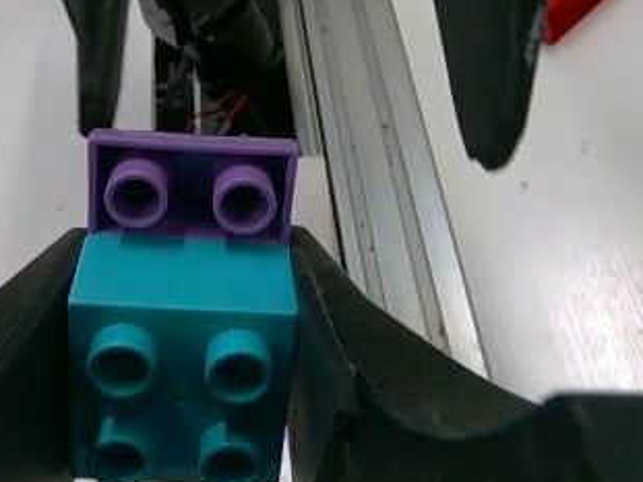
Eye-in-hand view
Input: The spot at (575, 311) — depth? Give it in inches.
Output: The camera is 17.2 in from the spot at (575, 311).
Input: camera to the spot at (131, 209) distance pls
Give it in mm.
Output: I'd say 120 mm.
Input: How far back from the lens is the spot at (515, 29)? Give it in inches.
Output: That's 5.6 in.
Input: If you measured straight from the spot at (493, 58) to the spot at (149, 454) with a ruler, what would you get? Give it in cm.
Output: Estimated: 8.9 cm.
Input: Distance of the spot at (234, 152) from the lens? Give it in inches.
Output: Roughly 4.7 in.
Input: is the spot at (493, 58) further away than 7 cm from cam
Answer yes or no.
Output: yes
